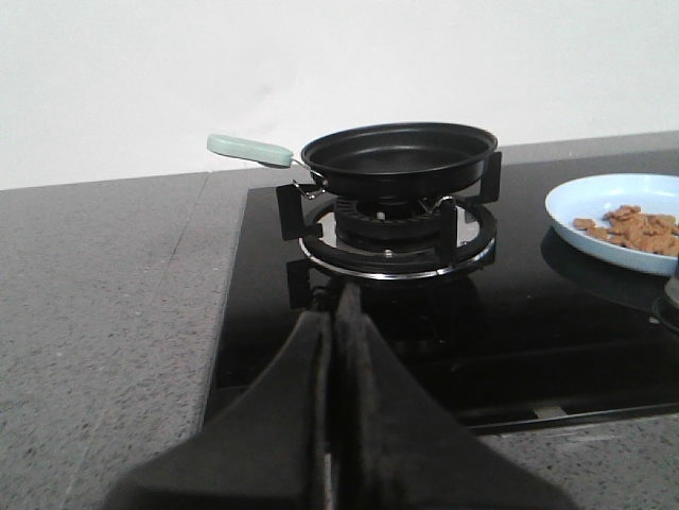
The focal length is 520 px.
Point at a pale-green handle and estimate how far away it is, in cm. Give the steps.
Location: (270, 154)
Endpoints: (207, 142), (291, 159)
Size in pixels = √((291 − 207)² + (159 − 142)²) = 86 px
Actual size ≈ 6.2 cm
Depth = focal length × actual size ÷ size in pixels = 520 × 6.2 ÷ 86 = 37.5 cm
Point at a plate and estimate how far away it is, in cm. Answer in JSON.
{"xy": [588, 197], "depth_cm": 50.6}
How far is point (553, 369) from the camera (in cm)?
30.5
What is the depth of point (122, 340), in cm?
36.6
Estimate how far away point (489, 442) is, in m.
0.266
